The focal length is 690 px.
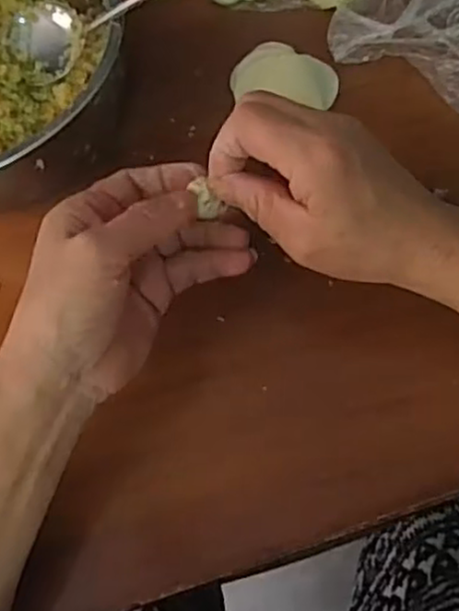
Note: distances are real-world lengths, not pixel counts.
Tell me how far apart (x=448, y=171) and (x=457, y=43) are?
7.9cm

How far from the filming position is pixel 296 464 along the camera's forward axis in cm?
36.5

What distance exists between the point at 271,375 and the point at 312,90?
18.8 cm

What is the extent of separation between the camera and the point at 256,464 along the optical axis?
36.6 cm

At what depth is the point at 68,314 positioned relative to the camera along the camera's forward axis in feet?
1.02

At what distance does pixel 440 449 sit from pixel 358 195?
146mm

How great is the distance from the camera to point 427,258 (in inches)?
12.39

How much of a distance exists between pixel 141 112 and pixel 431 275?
9.60 inches

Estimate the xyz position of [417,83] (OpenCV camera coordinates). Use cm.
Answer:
(12.3, -14.5, 43.0)

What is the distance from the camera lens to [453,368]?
0.36m

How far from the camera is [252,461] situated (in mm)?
367

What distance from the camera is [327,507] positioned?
360 mm

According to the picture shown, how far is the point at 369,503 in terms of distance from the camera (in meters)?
0.36

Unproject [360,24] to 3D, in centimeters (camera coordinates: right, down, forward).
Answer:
(8.4, -17.9, 41.9)

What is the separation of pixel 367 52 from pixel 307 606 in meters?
0.95

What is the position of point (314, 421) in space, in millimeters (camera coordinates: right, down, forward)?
(46, 60, 369)

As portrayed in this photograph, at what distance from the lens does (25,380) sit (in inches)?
12.44

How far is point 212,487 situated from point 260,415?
4.3 centimetres
